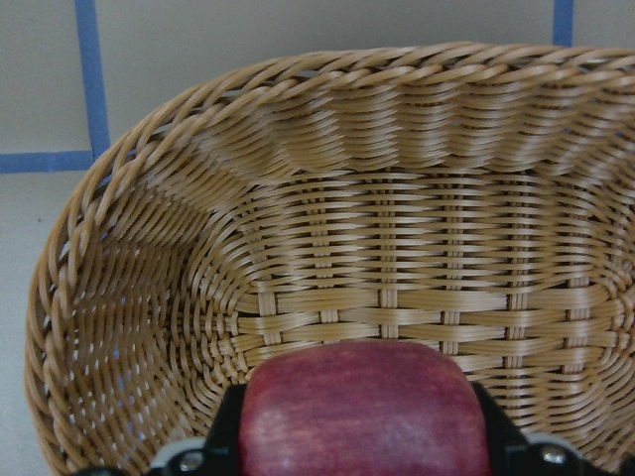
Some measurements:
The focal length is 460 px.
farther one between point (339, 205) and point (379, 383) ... point (339, 205)
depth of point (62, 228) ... 17.3 cm
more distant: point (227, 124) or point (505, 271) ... point (505, 271)
